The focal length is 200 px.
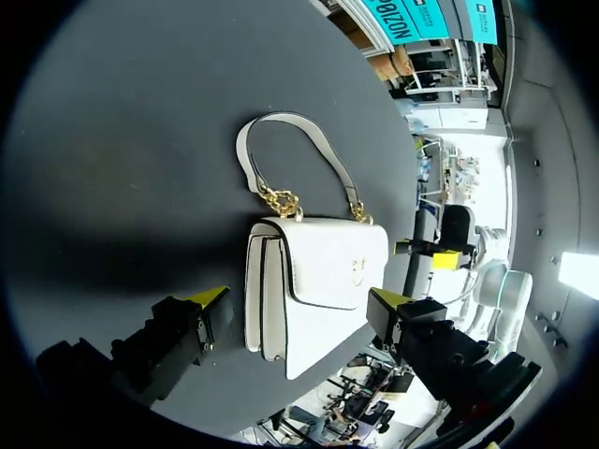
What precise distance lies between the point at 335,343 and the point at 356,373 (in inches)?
123.04

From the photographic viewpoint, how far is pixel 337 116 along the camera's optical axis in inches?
9.36

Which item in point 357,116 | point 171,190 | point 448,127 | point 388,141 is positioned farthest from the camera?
point 448,127

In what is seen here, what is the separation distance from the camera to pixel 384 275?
443mm

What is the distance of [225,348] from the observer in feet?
0.487

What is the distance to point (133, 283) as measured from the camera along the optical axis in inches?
3.66

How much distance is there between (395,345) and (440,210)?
4965mm

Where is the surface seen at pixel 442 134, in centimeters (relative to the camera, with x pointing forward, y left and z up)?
(361.4, -355.6, 219.9)

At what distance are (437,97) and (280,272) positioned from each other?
461.6 cm

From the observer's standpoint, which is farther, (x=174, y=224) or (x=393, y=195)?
(x=393, y=195)

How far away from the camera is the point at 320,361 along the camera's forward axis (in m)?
0.276

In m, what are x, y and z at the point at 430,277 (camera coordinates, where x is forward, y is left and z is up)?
(3.885, -3.146, -1.318)

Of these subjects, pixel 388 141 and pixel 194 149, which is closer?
pixel 194 149

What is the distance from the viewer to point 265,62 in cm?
14.5

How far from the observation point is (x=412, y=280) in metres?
0.978

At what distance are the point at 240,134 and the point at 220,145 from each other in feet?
0.061

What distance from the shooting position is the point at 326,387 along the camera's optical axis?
2.113 meters
